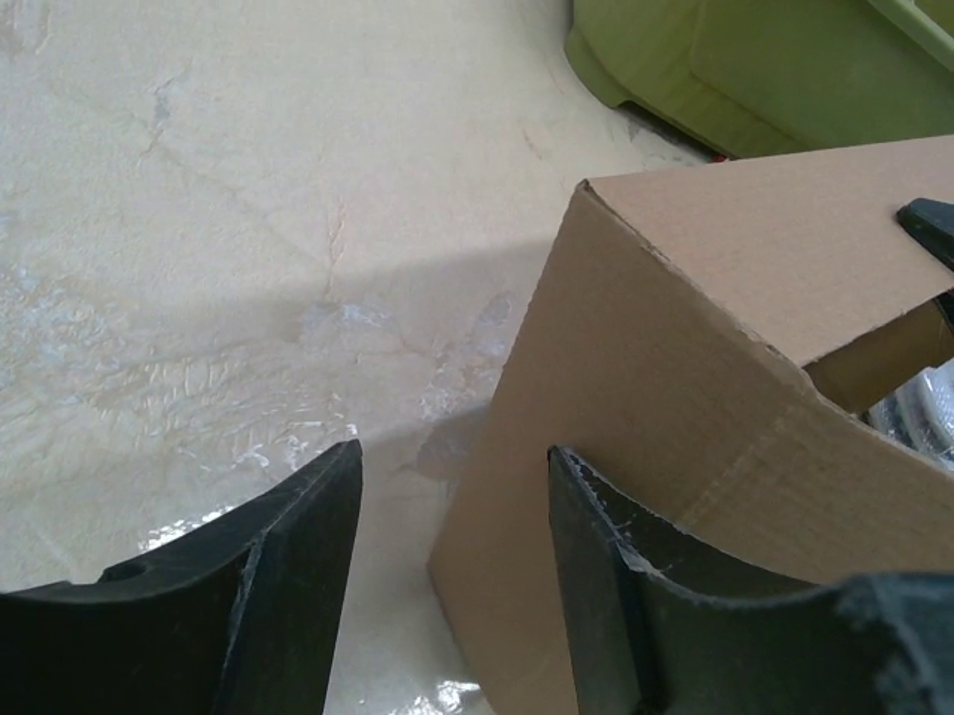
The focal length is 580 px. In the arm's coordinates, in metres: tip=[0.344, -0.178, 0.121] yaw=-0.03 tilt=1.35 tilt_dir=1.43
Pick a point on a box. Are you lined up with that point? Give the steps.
Box: pixel (723, 309)
Spot straight below the gripper: (342, 535)
Gap right in the picture ≈ 0.022 m
Gap up in the picture ≈ 0.011 m
Picture right, in the arm's axes = (cos(yaw), sin(yaw)) = (cos(-0.03), sin(-0.03)) = (1.000, -0.030)
Picture up, in the arm's axes = (-sin(yaw), cos(yaw)) = (0.030, 1.000)
Move = gap right · picture right + gap up · picture up = 0.022 · (1.000, -0.030) + 0.011 · (0.030, 1.000) = (0.022, 0.010) m
Goal = tip + move = (0.344, -0.178) + (0.022, 0.010) = (0.366, -0.168) m
Distance to move = √(0.022² + 0.010²) = 0.024 m
Lined up (within 0.02 m)? 0.024 ≥ 0.02, so no
